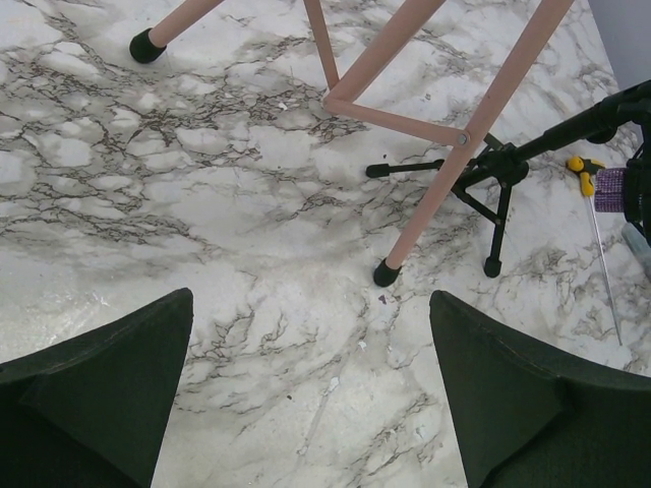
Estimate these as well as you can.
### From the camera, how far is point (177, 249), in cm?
29.1

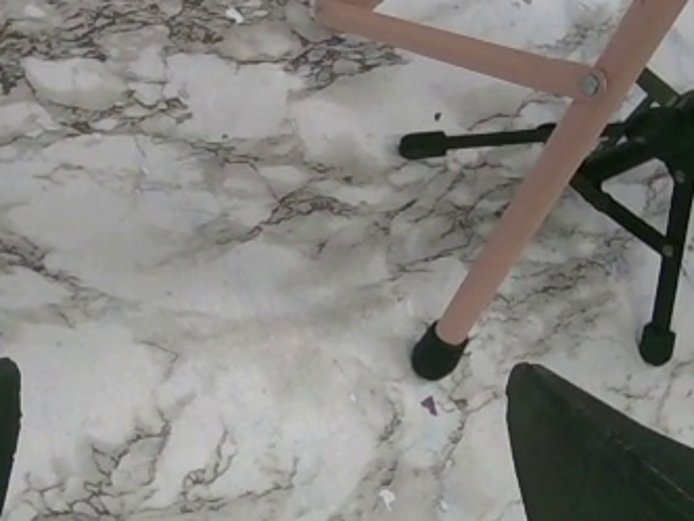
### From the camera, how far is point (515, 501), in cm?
37.7

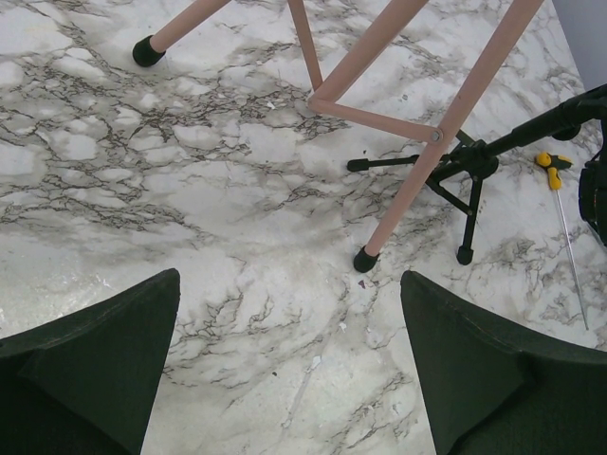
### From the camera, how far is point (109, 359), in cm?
9.6

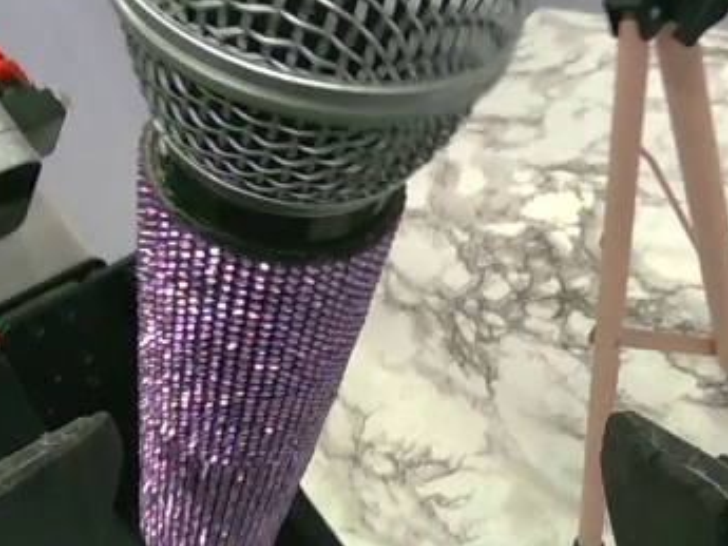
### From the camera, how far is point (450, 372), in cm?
62.7

